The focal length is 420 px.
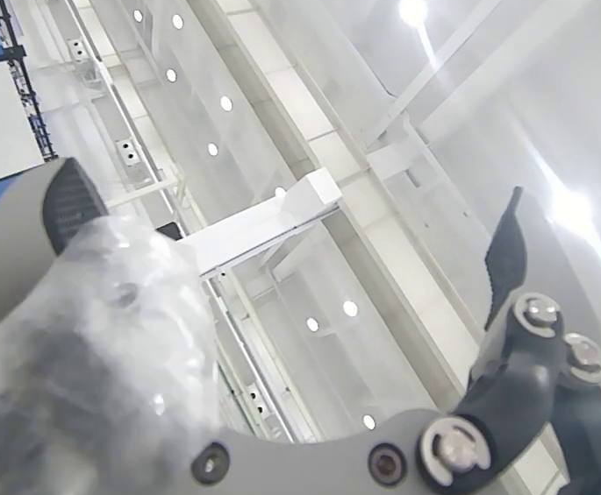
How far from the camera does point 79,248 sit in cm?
9.0

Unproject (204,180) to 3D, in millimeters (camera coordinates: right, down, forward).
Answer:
(-1795, -1250, 7842)

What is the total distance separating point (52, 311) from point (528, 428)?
0.278ft

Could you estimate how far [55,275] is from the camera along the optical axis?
8.4 centimetres

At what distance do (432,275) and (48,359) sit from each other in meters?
6.515

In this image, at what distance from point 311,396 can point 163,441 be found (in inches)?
334.55

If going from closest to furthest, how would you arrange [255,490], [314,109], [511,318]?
[255,490] < [511,318] < [314,109]

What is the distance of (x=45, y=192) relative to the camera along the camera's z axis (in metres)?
0.088

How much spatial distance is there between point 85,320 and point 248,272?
27.063ft

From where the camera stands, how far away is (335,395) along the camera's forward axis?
26.806ft

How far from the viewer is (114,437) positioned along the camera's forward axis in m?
0.071

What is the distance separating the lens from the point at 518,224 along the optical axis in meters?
0.102

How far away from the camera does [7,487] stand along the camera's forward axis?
0.072 meters

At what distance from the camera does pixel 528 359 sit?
79 millimetres

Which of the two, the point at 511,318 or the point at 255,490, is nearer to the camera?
the point at 255,490

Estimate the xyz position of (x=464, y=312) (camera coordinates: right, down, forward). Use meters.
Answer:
(2.374, 0.928, 6.306)
